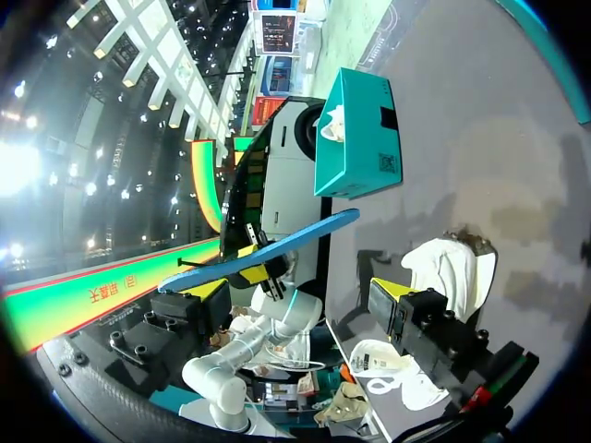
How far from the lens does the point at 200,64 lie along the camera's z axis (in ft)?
18.169

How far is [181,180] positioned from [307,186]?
5.836 metres

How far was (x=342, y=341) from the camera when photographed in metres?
0.661

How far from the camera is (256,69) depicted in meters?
6.590

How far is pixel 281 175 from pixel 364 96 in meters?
2.319

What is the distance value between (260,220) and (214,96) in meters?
6.963

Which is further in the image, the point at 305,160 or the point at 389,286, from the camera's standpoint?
the point at 305,160

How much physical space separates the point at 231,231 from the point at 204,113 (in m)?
6.464

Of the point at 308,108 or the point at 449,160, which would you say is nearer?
the point at 449,160

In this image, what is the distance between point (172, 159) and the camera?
5.773 meters

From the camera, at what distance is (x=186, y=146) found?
6356 mm

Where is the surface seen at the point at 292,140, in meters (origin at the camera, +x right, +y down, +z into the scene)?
(-0.112, -1.044, 2.707)

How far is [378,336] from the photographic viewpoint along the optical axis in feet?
1.344

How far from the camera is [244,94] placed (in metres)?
6.864

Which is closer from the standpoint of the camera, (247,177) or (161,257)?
(247,177)

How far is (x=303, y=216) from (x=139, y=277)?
5502 millimetres

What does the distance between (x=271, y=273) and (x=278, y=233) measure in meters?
2.326

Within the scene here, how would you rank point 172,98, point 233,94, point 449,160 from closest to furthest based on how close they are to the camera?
point 449,160 → point 172,98 → point 233,94

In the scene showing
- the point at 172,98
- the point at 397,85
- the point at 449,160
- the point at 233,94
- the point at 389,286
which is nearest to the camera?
the point at 389,286

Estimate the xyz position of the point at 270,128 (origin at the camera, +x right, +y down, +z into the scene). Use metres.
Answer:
(-0.440, -1.239, 2.681)

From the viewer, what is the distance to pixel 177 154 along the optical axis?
6.024 metres

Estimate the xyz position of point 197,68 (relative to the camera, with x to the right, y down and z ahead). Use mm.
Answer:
(-4173, -5849, 5516)

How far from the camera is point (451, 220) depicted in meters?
0.241
